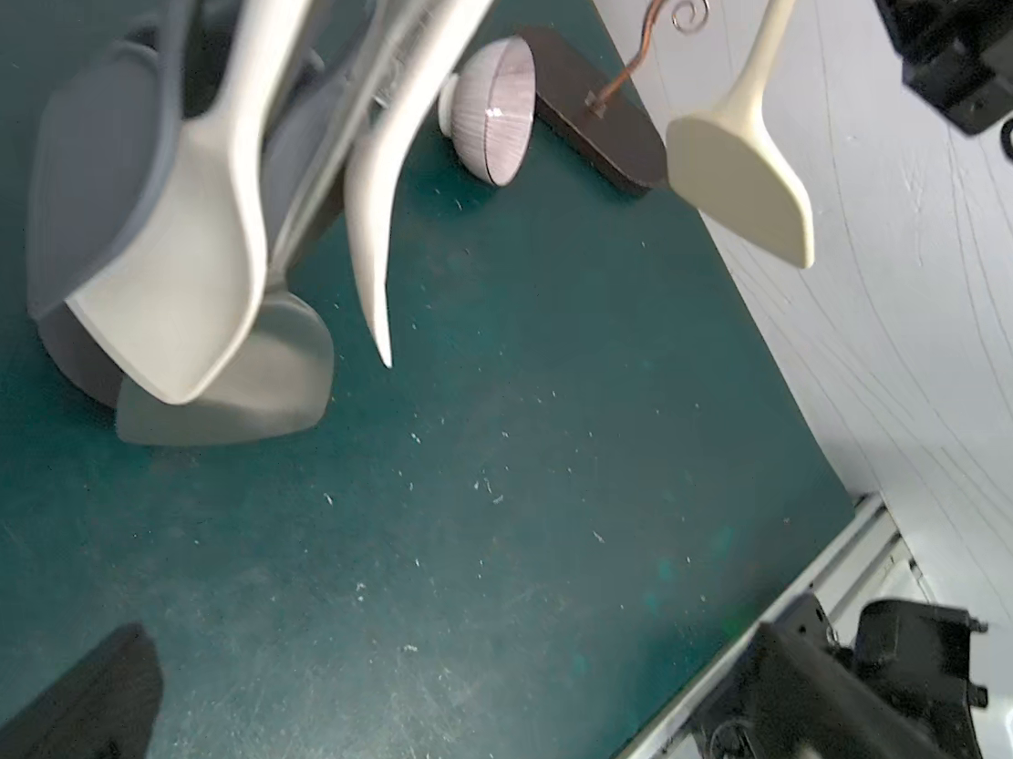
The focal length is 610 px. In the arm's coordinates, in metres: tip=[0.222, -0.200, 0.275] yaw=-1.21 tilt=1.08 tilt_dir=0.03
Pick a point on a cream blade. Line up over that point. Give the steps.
Cream blade: at (739, 185)
Spot straight below the gripper: (168, 680)
Gap right in the image ≈ 0.181 m
Gap up in the image ≈ 0.194 m
Image right, in the arm's axes = (cos(yaw), sin(yaw)) = (cos(-1.21), sin(-1.21)) = (0.353, -0.936)
Image up, in the arm's axes = (-sin(yaw), cos(yaw)) = (0.936, 0.353)
Move = gap right · image right + gap up · image up = 0.181 · (0.353, -0.936) + 0.194 · (0.936, 0.353) = (0.245, -0.101) m
New position = tip + move = (0.222, -0.200) + (0.245, -0.101) = (0.467, -0.301) m
Length of the move = √(0.245² + (-0.101)²) = 0.265 m
Lined up already (within 0.02 m)? 0.265 ≥ 0.02, so no
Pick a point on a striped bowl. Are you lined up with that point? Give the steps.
Striped bowl: at (491, 109)
Spot straight below the gripper: (168, 680)
Gap right in the image ≈ 0.150 m
Gap up in the image ≈ 0.368 m
Image right, in the arm's axes = (cos(yaw), sin(yaw)) = (cos(-1.21), sin(-1.21)) = (0.353, -0.936)
Image up, in the arm's axes = (-sin(yaw), cos(yaw)) = (0.936, 0.353)
Move = gap right · image right + gap up · image up = 0.150 · (0.353, -0.936) + 0.368 · (0.936, 0.353) = (0.397, -0.010) m
New position = tip + move = (0.222, -0.200) + (0.397, -0.010) = (0.619, -0.210) m
Length of the move = √(0.397² + (-0.010)²) = 0.397 m
Lined up (within 0.02 m)? 0.397 ≥ 0.02, so no
